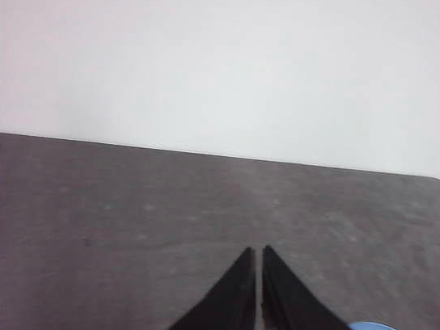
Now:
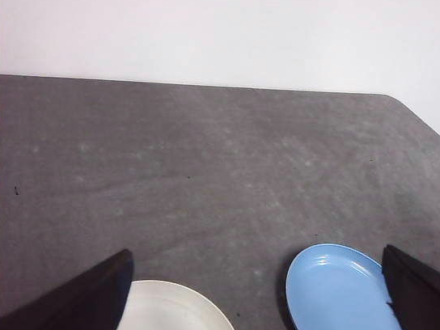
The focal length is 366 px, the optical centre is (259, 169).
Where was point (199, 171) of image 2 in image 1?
[247, 238]
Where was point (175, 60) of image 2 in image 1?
[234, 136]
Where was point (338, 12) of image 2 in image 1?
[385, 99]
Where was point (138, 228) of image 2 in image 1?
[188, 287]
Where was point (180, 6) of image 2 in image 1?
[243, 92]
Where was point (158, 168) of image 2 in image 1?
[210, 232]
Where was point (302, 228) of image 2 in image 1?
[345, 304]
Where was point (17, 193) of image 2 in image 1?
[87, 245]
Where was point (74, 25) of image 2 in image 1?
[153, 104]
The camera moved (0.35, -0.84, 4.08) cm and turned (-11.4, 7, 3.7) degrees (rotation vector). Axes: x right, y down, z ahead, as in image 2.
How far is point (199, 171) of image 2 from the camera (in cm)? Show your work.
Same point in image 1: (247, 238)
Lens distortion: small
Without the rotation = (247, 238) rotated by (11.4, -7, -3.7) degrees = (204, 167)
Parallax in x = 204 − 199 = 5 px, too small to triangulate
Depth ≈ 63.8 cm
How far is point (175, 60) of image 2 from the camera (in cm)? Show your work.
Same point in image 1: (234, 136)
Lens distortion: small
Without the rotation = (234, 136) rotated by (11.4, -7, -3.7) degrees = (182, 62)
Parallax in x = 182 − 175 = 7 px, too small to triangulate
Depth ≈ 78.3 cm
